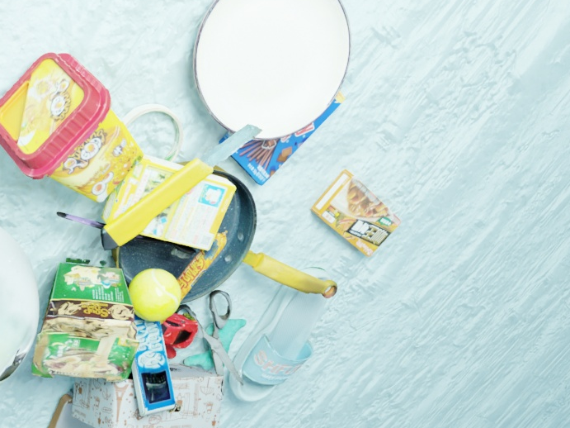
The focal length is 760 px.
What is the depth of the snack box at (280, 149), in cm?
95.0
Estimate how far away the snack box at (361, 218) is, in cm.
111.4
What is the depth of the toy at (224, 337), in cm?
112.9
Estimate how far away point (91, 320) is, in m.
0.86
